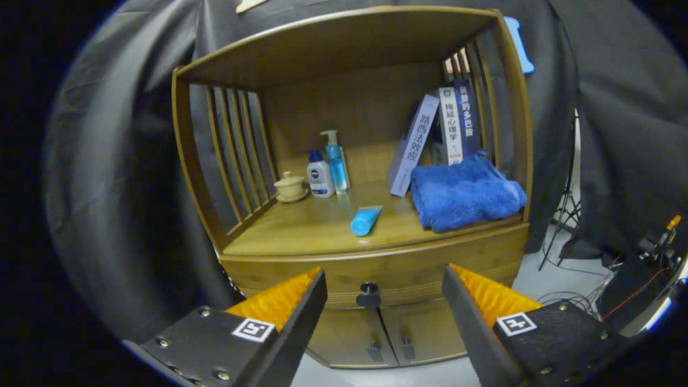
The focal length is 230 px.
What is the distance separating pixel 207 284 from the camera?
2.361 feet

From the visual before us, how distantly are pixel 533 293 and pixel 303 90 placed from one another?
4.467 feet

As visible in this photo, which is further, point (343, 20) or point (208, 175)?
point (208, 175)

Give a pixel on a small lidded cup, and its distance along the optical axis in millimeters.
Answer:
[290, 187], 578 millimeters

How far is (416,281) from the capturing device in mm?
325

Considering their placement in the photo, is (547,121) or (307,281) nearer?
(307,281)

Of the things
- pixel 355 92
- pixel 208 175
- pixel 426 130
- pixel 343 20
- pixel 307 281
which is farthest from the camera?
pixel 208 175

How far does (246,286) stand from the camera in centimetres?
38.1

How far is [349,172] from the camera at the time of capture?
2.156 feet

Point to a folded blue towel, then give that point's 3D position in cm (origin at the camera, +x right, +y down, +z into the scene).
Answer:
[464,194], at (17.1, 0.2, 29.7)

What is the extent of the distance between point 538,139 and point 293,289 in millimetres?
943

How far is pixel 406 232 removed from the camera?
340 millimetres

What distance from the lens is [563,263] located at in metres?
0.775

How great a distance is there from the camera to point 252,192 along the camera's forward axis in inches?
20.89

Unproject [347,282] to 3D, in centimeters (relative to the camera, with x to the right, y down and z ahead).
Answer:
(0.0, 16.2, 34.0)

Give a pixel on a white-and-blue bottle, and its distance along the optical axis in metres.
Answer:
[319, 174], 0.571 metres

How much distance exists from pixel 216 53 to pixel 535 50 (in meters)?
1.025

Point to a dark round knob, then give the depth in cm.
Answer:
[368, 289], 32.9 cm

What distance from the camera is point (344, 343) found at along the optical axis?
1.341ft

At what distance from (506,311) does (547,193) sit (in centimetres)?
102.1

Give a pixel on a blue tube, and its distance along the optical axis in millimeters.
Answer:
(365, 220), 351 millimeters

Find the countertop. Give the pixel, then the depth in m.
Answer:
(301, 224), 0.454 m

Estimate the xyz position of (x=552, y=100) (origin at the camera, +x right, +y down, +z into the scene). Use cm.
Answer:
(78.1, -41.8, 53.7)
